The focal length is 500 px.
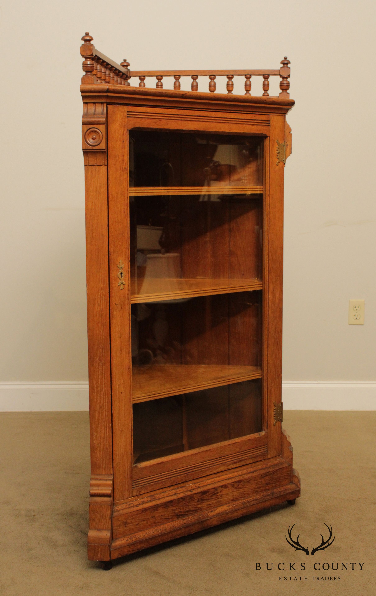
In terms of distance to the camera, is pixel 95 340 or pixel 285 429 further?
pixel 285 429

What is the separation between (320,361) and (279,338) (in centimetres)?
95

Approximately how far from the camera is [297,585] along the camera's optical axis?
3.98 feet

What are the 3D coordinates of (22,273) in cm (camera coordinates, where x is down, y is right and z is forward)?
(-11, -77, 231)

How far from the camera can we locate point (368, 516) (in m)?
1.49

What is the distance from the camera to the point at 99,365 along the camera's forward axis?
1294mm

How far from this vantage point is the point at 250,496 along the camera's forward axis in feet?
4.88

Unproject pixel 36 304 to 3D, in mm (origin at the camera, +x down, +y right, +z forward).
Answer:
(32, -707, 2328)

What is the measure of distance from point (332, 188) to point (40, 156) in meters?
1.33

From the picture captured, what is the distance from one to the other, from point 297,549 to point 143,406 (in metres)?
0.56

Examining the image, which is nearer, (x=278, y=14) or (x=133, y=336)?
(x=133, y=336)

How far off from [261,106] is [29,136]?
1249 mm

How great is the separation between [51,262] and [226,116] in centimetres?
124

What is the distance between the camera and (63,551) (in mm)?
1344

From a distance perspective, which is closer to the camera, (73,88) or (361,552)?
(361,552)

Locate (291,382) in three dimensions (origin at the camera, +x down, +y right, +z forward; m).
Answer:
(0.41, 0.50, 2.40)

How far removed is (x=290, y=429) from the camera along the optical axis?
2.16 m

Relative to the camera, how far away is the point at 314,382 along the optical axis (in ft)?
7.86

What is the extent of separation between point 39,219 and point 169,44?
3.16 feet

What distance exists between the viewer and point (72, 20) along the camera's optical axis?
216 cm

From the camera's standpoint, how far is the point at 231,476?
1466 millimetres
